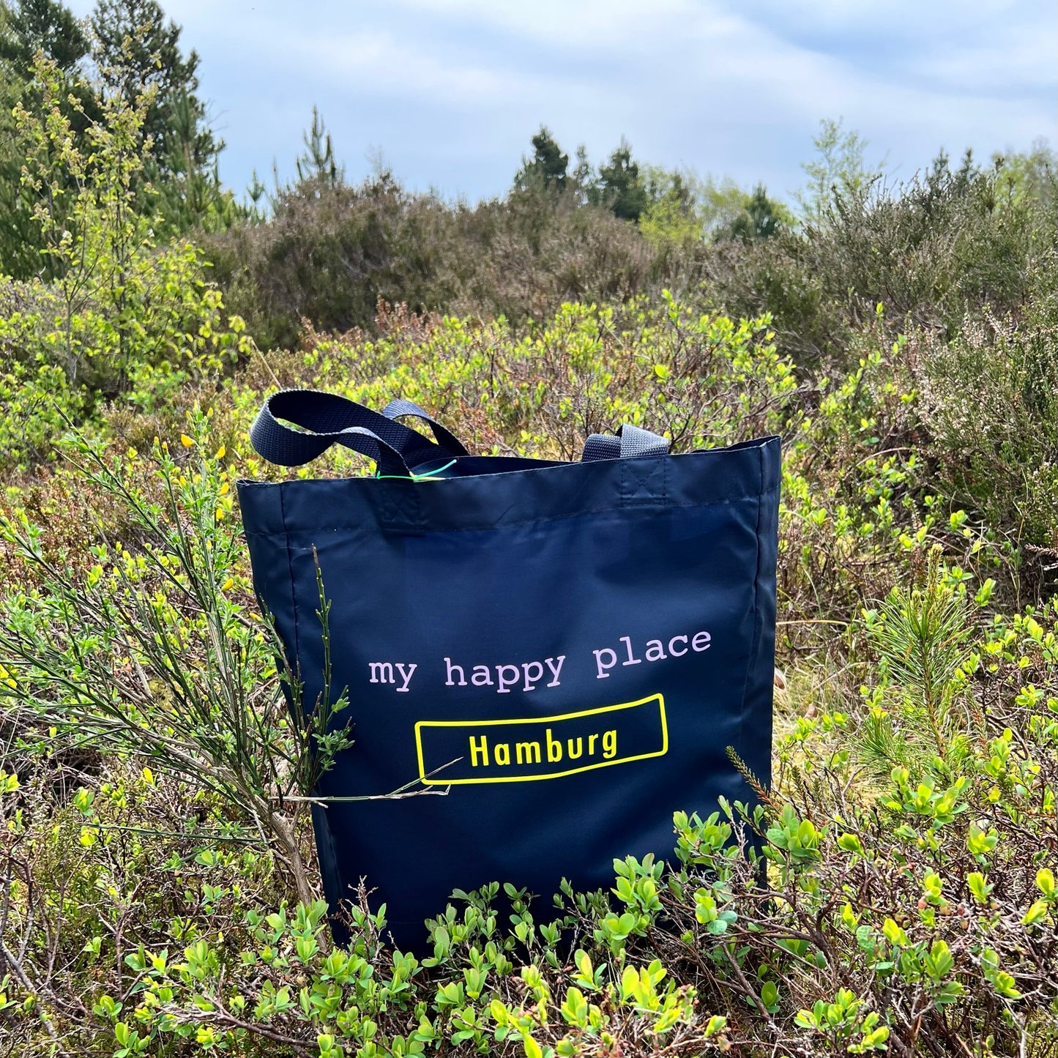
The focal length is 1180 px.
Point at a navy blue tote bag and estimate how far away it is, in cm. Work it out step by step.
Pixel: (518, 644)
Opposite edges: (255, 585), (772, 703)
Size in the image = √((772 − 255)² + (703 − 585)²) = 530 px
Actual size ≈ 36.0 cm
Distance = focal length × actual size ÷ size in the image = 1180 × 36.0 ÷ 530 = 80.2 cm
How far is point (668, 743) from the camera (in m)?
0.825
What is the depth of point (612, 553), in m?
0.803
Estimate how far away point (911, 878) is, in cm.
74.6
